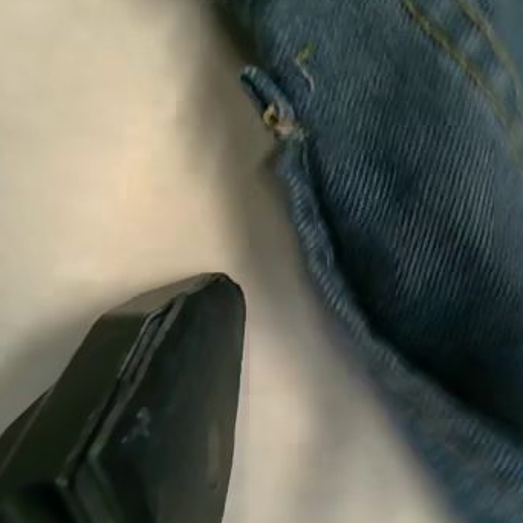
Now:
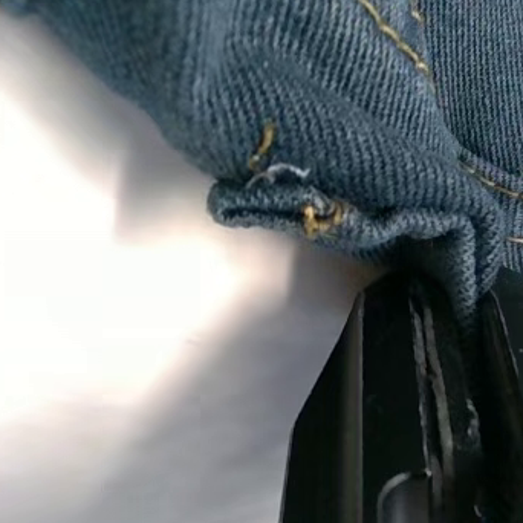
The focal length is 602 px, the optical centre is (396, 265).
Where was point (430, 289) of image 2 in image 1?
moved
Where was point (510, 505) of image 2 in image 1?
on the gripper
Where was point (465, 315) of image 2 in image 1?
moved
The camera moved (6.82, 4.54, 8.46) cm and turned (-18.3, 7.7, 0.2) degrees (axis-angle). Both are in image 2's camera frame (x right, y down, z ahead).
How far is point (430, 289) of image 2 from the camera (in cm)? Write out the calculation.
Same point in image 1: it moved, so can't triangulate
Depth ≈ 7.6 cm
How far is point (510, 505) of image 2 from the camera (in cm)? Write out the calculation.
Same point in image 1: it moves with the camera, so can't triangulate
Depth ≈ 6.2 cm
